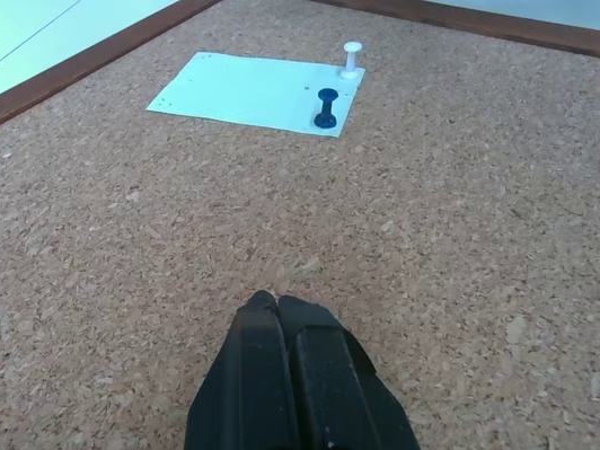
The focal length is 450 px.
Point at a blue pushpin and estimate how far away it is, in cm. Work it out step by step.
Pixel: (328, 109)
Opposite edges: (324, 127), (326, 88)
Apparent size = √((326 - 324)² + (127 - 88)²) = 39 px
Actual size ≈ 1.3 cm
Depth = focal length · actual size / apparent size = 450 · 1.3 / 39 = 15.0 cm
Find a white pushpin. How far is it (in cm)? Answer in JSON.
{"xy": [352, 54], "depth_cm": 17.1}
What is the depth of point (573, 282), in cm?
10.9
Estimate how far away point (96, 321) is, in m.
0.112
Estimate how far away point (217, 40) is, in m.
0.209
